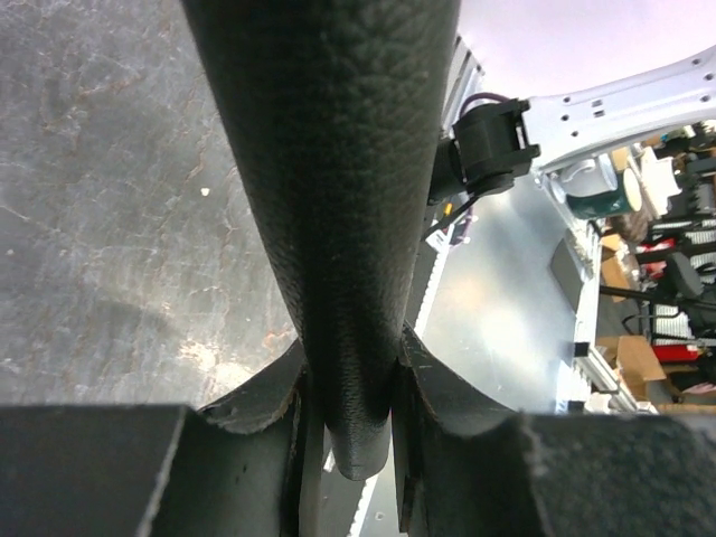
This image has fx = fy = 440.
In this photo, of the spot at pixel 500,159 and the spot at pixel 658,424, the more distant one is the spot at pixel 500,159.
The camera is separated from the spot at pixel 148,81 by thirty-four centimetres.
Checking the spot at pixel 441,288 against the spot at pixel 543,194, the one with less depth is the spot at pixel 441,288.
